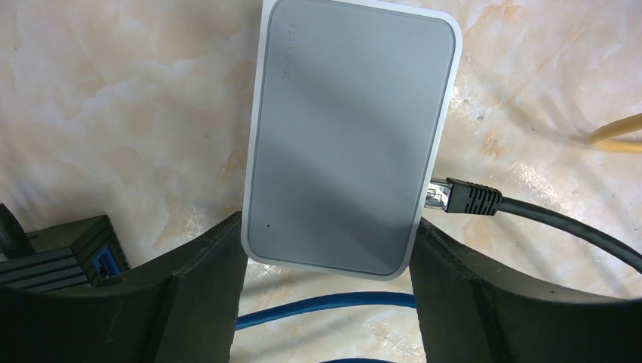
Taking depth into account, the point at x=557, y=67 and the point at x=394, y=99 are 9.9 centimetres apart.
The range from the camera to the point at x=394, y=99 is 11.6 centimetres.
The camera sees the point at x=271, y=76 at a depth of 11.4 centimetres.
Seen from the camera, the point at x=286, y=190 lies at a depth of 12.5 centimetres.
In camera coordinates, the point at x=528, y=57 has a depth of 15.1 centimetres.
